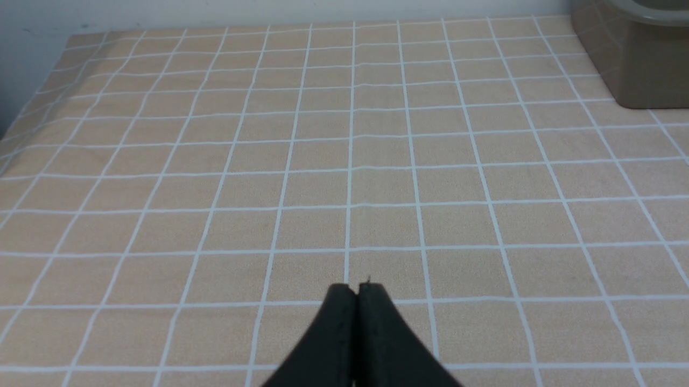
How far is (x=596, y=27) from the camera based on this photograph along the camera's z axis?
15.94 inches

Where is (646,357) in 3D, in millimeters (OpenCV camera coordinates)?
(144, 76, 235)

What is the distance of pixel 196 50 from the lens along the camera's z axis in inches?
19.68

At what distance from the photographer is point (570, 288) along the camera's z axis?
0.265 metres

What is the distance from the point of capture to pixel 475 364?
23.6cm

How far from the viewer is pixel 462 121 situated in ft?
1.259

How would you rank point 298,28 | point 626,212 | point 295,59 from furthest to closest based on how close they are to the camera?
point 298,28, point 295,59, point 626,212

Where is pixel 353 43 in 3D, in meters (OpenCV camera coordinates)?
(0.007, -0.158, 0.492)

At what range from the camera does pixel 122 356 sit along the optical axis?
24.8 centimetres

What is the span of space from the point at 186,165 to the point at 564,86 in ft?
1.031

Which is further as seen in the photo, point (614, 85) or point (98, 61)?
point (98, 61)

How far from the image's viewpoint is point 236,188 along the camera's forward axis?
339 millimetres

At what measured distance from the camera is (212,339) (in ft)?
0.830

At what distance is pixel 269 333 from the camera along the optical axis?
0.834ft

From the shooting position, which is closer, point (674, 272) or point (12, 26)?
point (674, 272)

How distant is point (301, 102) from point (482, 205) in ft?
0.605

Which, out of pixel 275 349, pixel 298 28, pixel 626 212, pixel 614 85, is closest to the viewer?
pixel 275 349

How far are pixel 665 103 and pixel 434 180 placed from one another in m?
0.195

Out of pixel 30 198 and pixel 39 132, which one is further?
pixel 39 132

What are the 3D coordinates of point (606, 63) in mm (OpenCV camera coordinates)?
(209, -109, 392)

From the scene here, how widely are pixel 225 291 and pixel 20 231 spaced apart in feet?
0.503

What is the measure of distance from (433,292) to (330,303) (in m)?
0.176

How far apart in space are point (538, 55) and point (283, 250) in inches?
12.26
